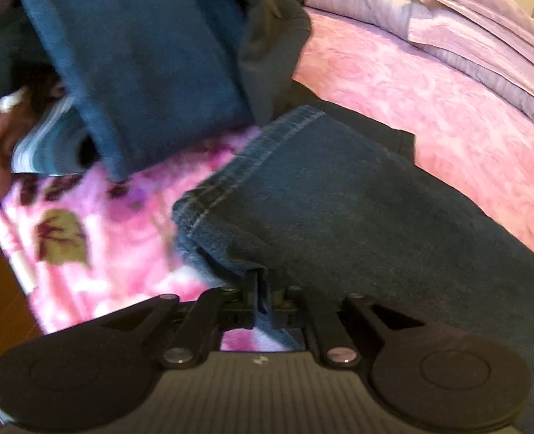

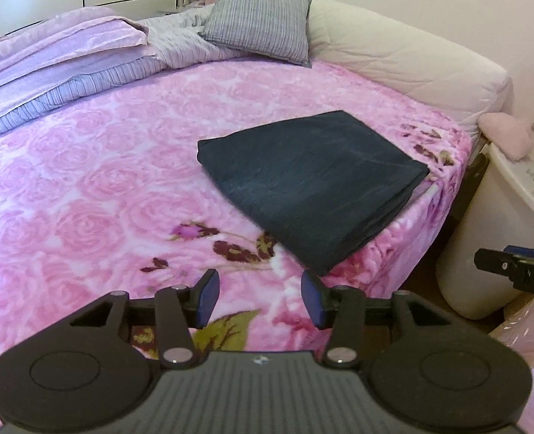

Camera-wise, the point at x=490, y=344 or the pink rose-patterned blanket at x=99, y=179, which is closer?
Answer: In the depth comparison of the point at x=490, y=344 and the pink rose-patterned blanket at x=99, y=179, the closer one is the point at x=490, y=344.
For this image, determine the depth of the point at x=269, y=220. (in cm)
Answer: The point at x=269, y=220 is at a depth of 32.2cm.
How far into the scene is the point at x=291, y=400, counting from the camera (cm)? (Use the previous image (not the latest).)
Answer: The point at x=291, y=400 appears at a camera distance of 4.8cm.
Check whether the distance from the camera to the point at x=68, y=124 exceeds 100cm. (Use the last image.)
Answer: No
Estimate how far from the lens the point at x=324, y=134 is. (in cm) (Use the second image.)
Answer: The camera depth at the point at x=324, y=134 is 44.8cm.
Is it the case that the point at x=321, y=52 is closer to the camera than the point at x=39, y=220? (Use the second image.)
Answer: No
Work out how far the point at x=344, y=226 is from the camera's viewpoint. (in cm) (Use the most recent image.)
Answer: The depth of the point at x=344, y=226 is 32.2cm.
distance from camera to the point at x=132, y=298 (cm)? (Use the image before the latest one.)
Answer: The camera sees the point at x=132, y=298 at a depth of 15.5cm.
